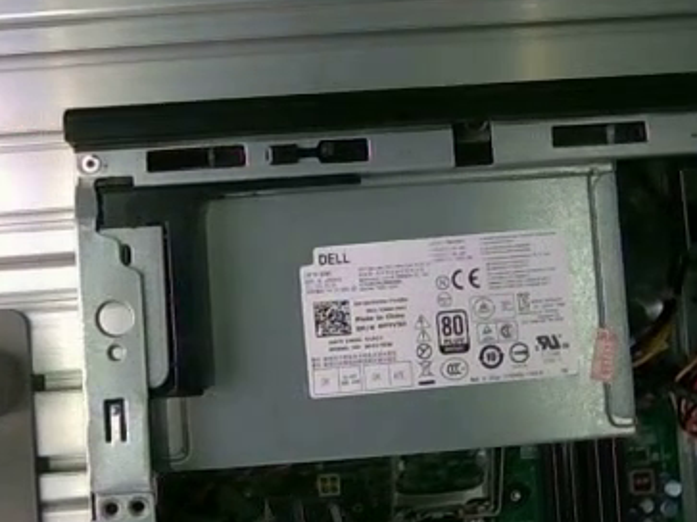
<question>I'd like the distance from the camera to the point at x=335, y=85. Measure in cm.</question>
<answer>37.9 cm</answer>
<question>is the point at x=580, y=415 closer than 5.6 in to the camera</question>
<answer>Nope</answer>
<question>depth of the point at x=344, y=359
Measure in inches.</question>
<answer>8.6 in</answer>
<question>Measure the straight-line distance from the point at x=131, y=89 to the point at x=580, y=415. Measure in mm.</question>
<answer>256 mm</answer>
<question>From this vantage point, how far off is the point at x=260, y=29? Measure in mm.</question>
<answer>374 mm</answer>
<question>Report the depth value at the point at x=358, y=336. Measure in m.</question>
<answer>0.218 m</answer>
